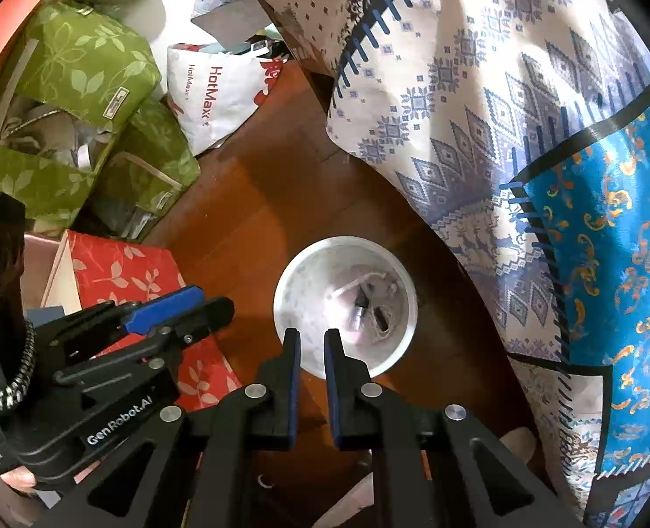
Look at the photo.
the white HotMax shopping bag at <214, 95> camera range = 0.54 m
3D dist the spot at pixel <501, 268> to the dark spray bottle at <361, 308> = 0.35 m
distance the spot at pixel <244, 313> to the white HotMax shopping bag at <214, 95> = 0.54 m
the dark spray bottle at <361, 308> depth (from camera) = 0.48 m
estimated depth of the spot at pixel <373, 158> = 0.17 m
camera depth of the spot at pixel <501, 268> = 0.14 m
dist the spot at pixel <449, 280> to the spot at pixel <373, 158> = 0.39 m
